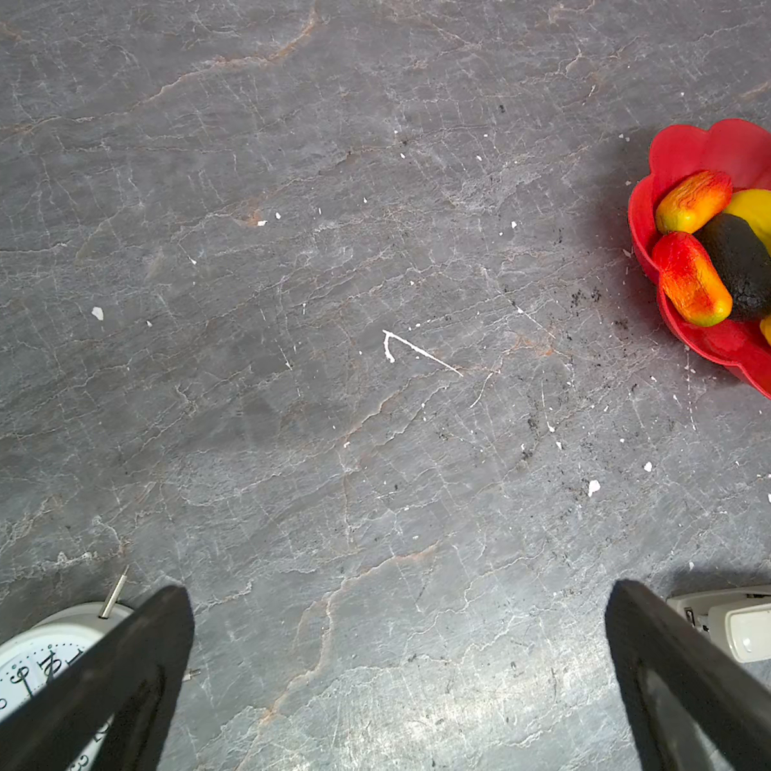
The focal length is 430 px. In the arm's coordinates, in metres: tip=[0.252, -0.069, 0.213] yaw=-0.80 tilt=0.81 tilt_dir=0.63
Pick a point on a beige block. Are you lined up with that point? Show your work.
Beige block: at (753, 620)
Going straight down, the gripper lands at: (349, 561)
Error right in the picture ≈ 0.259 m
Error up in the picture ≈ -0.036 m
Picture right, in the arm's axes = (cos(yaw), sin(yaw)) = (cos(-0.80), sin(-0.80)) = (0.697, -0.717)
Picture up, in the arm's axes = (-sin(yaw), cos(yaw)) = (0.717, 0.697)
Move = error right × picture right + error up × picture up = 0.259 × (0.697, -0.717) + (-0.036) × (0.717, 0.697) = (0.155, -0.211) m
New position = tip + move = (0.252, -0.069) + (0.155, -0.211) = (0.407, -0.280) m
Length of the move = √(0.155² + (-0.211)²) = 0.262 m
Lined up (within 0.02 m)? 0.262 ≥ 0.02, so no
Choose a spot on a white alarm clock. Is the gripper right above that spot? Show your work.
White alarm clock: at (18, 682)
Going straight down, the gripper lands at: (349, 561)
Error right in the picture ≈ -0.159 m
Error up in the picture ≈ -0.046 m
Picture right, in the arm's axes = (cos(yaw), sin(yaw)) = (cos(-0.80), sin(-0.80)) = (0.697, -0.717)
Picture up, in the arm's axes = (-sin(yaw), cos(yaw)) = (0.717, 0.697)
Move = error right × picture right + error up × picture up = -0.159 × (0.697, -0.717) + (-0.046) × (0.717, 0.697) = (-0.144, 0.082) m
New position = tip + move = (0.252, -0.069) + (-0.144, 0.082) = (0.108, 0.013) m
Length of the move = √((-0.144)² + 0.082²) = 0.166 m
Lined up (within 0.02 m)? 0.166 ≥ 0.02, so no
